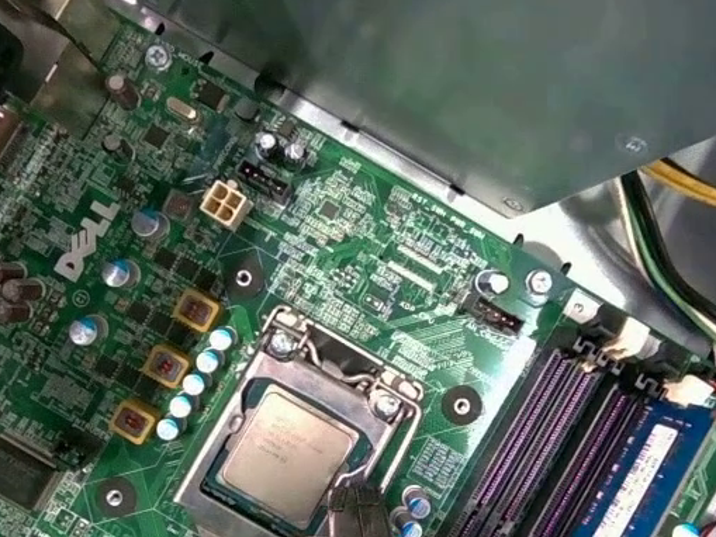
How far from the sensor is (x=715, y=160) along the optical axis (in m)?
0.191

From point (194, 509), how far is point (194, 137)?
11.1cm

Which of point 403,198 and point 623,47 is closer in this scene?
point 623,47

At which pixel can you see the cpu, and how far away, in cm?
[286,454], 15.6 cm

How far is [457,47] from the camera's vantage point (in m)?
0.108

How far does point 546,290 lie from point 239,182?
98mm

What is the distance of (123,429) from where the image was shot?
0.501ft

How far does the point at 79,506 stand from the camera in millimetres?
156

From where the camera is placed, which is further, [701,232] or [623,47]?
[701,232]

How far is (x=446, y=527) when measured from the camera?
16.3 cm

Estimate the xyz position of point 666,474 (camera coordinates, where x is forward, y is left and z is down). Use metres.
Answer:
(0.144, -0.079, 0.053)

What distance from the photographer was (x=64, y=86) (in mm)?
144

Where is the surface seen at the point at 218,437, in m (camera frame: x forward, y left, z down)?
(0.156, 0.040, 0.049)

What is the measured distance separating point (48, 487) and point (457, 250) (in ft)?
0.462

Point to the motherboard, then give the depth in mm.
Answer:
[336, 231], 169 mm

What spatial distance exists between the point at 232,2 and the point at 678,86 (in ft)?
0.343

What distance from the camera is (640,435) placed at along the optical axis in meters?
0.158

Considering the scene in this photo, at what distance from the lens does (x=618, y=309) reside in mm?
154
